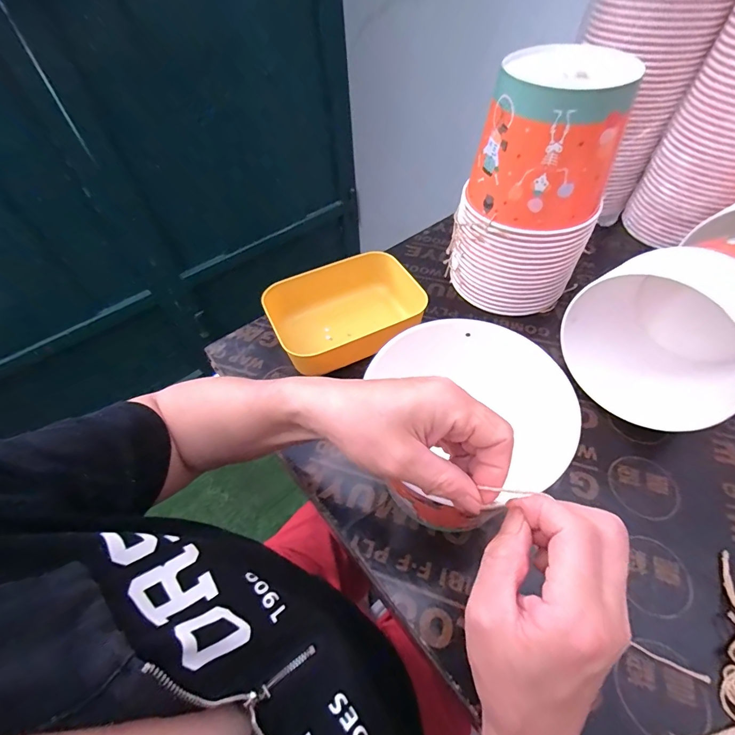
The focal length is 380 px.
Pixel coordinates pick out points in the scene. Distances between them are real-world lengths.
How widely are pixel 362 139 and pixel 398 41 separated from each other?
289 millimetres

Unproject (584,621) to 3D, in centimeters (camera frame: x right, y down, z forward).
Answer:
(9.7, 11.3, 16.9)

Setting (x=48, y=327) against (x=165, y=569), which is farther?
(x=48, y=327)

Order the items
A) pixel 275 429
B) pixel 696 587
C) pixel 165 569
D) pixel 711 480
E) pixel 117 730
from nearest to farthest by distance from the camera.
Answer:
1. pixel 117 730
2. pixel 165 569
3. pixel 275 429
4. pixel 696 587
5. pixel 711 480

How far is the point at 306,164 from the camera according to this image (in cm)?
128.4

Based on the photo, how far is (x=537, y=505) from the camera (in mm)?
210

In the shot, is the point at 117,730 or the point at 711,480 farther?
the point at 711,480

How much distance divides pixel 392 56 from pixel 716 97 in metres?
0.975

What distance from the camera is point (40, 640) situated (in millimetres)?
163

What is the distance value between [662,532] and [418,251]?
489 millimetres

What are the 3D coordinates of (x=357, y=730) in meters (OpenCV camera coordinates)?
(-0.006, 0.219, 0.228)

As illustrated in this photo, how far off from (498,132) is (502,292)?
0.193 m

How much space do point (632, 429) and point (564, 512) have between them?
0.955 feet

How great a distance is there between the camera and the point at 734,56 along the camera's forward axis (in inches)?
17.47

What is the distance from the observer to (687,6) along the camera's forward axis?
1.534 ft

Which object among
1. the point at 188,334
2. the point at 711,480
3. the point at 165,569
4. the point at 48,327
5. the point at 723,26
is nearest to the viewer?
the point at 165,569

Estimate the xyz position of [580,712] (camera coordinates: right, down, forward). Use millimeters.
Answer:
(99, 161, 177)

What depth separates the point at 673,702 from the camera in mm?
282

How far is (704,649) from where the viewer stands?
0.986 ft

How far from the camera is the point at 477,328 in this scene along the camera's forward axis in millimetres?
333

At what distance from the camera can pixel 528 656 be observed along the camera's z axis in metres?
0.177

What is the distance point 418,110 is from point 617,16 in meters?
0.926

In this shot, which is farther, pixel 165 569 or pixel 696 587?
pixel 696 587
